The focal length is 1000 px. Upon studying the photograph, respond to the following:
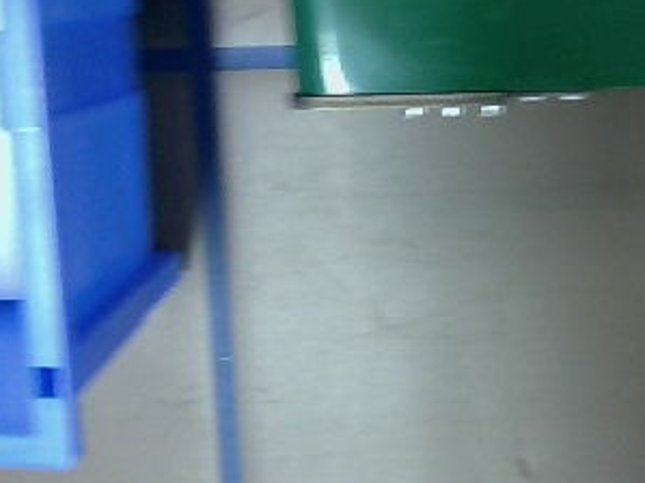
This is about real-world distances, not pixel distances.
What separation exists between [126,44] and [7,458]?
16.7 centimetres

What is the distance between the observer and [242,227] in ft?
1.504

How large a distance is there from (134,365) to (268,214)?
0.315 ft

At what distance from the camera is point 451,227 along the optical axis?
446 millimetres

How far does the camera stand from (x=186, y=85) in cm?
44.4

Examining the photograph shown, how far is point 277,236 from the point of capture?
1.501 feet

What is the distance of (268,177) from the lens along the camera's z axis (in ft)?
1.479

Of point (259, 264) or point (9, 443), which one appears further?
point (259, 264)

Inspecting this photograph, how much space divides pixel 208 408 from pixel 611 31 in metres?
0.258

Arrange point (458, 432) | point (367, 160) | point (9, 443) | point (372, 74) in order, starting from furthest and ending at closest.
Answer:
point (458, 432) > point (367, 160) > point (372, 74) > point (9, 443)

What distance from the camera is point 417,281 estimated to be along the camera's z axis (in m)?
0.455

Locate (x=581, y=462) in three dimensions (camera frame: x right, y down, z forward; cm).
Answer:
(12.1, 10.4, 46.7)

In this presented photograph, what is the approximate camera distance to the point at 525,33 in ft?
1.149

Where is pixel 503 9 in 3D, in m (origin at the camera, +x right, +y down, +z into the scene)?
(0.064, -0.083, 0.350)

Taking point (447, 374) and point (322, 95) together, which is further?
point (447, 374)

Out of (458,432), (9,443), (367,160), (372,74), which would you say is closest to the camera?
(9,443)

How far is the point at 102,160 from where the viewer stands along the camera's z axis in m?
0.392

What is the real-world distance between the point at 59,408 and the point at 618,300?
0.797ft

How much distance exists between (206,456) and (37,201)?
0.685 ft

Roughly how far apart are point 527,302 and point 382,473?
0.107 meters

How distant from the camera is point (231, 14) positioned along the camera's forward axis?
43.3 centimetres

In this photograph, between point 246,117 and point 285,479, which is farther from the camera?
point 285,479

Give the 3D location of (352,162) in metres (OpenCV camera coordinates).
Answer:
(0.013, -0.035, 0.444)
